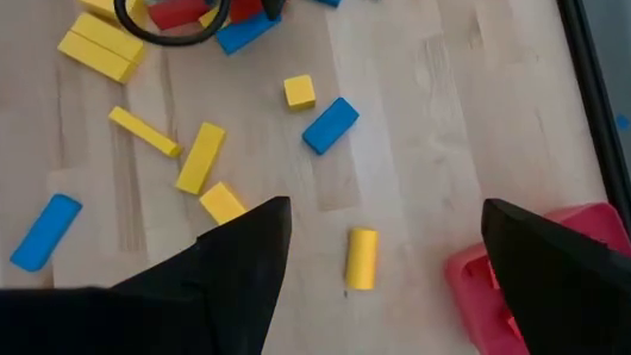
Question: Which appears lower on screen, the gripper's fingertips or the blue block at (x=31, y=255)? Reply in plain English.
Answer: The blue block at (x=31, y=255) is lower in the photo.

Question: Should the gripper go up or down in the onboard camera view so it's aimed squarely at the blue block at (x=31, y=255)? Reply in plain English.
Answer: Down from the camera's view.

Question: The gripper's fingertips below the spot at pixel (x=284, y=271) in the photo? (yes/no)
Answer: No.

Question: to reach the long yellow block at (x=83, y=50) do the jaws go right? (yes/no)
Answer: no

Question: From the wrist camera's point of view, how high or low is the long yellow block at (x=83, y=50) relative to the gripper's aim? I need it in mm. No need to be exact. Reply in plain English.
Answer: Offset is 4 millimeters up.

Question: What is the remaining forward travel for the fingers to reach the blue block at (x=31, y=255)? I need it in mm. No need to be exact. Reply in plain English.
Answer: Looks like 224 millimeters.

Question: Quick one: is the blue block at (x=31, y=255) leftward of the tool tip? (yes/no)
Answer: yes

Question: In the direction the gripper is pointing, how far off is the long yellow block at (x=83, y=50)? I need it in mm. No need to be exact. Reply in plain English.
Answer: 325 millimeters along the approach axis.

